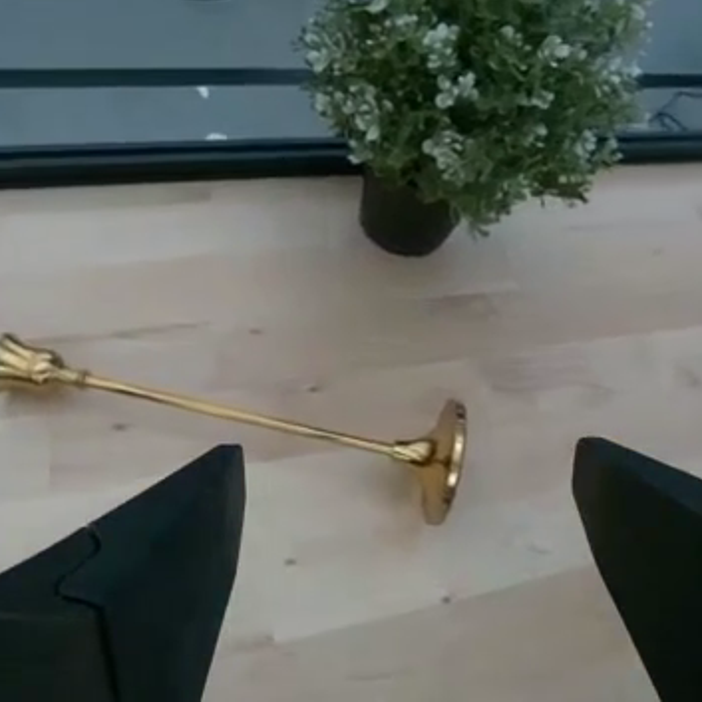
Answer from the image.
For 'the gripper does not have the gold candlestick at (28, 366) on its ___ side' to be accurate in the camera view, which word goes in the blank, right or left? -> Right
A vertical line starts at the photo's centre and slides sideways. To cross the gold candlestick before reaching a side edge, which way should it slide, right or left? -> Left
If you covered the half of the photo that does show the part of the wooden board at (673, 317), which half would stay visible, left or right? -> Left
